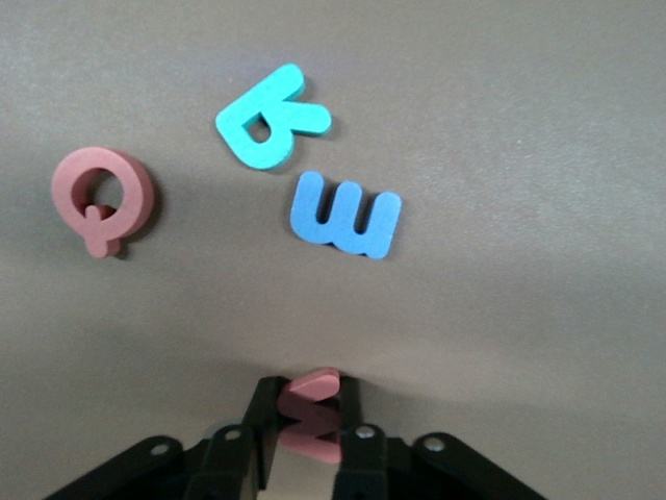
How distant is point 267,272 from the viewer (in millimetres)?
152

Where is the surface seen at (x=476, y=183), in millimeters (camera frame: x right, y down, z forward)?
(51, -25, 146)

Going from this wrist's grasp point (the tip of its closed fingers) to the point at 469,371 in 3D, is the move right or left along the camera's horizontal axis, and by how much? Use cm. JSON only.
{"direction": "right", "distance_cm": 6.3}

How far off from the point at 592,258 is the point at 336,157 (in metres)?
0.10

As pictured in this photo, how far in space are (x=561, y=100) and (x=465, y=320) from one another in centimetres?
8.6

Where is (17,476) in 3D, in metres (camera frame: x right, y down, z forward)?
(-0.132, 0.093, 0.166)

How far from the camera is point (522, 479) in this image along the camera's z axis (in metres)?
0.16

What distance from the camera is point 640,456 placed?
15.8cm

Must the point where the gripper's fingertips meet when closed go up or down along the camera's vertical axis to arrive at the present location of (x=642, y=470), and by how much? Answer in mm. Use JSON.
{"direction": "down", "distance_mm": 27}

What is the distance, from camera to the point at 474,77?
0.463 ft

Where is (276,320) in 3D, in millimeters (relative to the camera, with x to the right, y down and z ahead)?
(-23, 26, 155)

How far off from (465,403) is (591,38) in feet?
0.46

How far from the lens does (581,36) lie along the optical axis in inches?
5.45

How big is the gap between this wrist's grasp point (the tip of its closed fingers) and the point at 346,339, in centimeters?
3.1

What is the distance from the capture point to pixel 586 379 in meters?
0.15

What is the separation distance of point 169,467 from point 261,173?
0.317 ft

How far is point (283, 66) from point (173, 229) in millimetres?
72

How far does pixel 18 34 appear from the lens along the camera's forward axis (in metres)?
0.14

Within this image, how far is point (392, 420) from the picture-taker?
6.26 inches

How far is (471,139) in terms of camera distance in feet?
0.47

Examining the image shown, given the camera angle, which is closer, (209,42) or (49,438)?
(209,42)

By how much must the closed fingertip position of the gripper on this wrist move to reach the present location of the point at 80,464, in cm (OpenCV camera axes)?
(-9.4, 2.8, 0.1)

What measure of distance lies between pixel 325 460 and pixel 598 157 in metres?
0.16

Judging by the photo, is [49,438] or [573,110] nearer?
[573,110]
